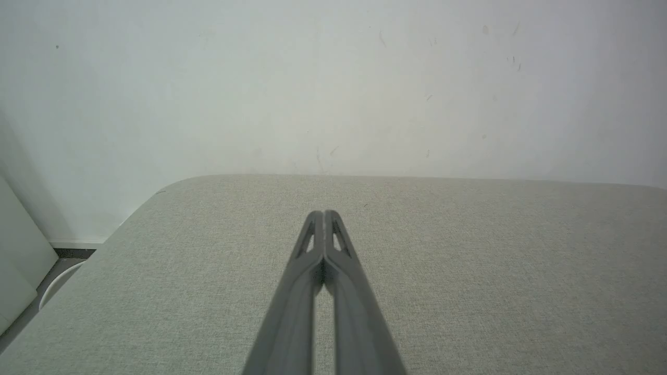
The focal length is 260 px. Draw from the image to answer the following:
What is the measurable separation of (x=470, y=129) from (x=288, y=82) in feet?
1.43

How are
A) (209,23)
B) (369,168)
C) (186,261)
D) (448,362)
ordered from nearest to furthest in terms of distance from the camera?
(448,362) < (186,261) < (209,23) < (369,168)

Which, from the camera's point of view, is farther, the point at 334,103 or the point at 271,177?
the point at 334,103

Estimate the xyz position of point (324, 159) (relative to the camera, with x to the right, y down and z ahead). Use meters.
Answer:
(-0.016, -0.053, 0.643)

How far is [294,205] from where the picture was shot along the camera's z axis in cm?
37.7

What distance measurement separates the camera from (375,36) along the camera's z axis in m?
0.49

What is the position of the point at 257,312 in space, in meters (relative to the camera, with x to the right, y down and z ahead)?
(-0.066, 0.118, 0.228)

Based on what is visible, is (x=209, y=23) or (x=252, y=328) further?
(x=209, y=23)

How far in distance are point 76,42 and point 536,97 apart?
97.7cm

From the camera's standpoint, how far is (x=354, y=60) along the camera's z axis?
0.52 metres

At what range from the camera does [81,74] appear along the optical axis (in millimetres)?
509

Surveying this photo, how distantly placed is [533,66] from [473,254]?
0.49 metres

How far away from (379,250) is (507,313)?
0.13 meters

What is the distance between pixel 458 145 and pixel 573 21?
32.5 cm

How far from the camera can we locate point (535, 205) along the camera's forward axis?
0.36 m

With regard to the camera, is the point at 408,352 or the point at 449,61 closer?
the point at 408,352

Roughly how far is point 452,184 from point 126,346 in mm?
454

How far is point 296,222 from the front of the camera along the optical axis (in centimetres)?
33.7

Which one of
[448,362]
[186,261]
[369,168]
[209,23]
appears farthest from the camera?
[369,168]

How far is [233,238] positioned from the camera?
31.2 cm

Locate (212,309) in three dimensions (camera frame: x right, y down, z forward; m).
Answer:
(-0.109, 0.118, 0.232)

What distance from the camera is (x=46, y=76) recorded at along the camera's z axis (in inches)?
19.88

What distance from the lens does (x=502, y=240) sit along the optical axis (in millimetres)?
300
